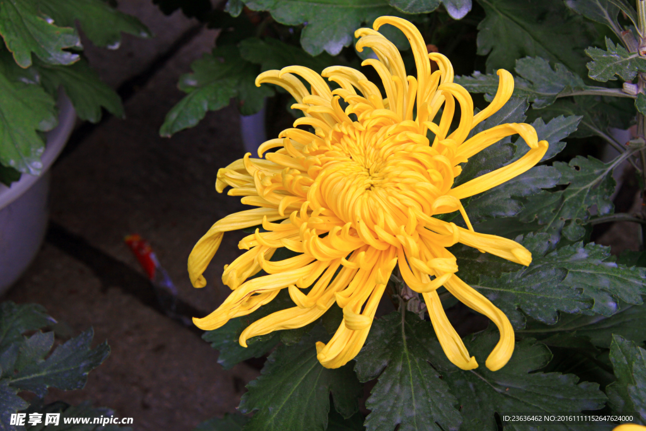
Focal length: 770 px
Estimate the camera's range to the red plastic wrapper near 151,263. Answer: Approx. 18.3 inches.
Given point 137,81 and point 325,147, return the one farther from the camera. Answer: Point 137,81.
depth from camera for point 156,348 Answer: Approx. 18.2 inches.
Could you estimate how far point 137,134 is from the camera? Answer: Approx. 21.3 inches.
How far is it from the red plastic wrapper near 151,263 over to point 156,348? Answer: Approx. 2.0 inches.
